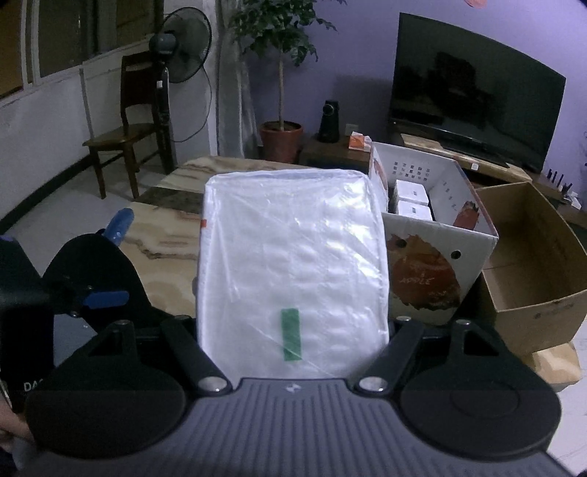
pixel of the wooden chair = (135, 82)
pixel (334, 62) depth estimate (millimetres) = 1397
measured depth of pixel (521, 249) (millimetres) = 492
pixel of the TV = (473, 98)
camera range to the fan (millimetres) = 1116
